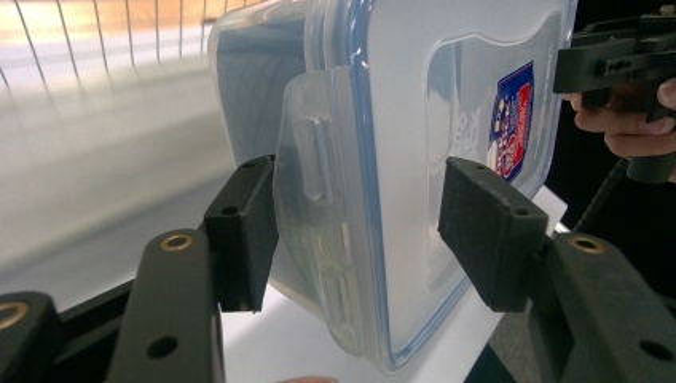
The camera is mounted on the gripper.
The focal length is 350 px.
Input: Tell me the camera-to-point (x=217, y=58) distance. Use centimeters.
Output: approx. 14.1 cm
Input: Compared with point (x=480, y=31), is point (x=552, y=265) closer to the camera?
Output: yes
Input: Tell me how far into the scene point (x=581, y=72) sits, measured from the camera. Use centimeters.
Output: approx. 18.7 cm
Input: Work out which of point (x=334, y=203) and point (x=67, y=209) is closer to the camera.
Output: point (x=334, y=203)
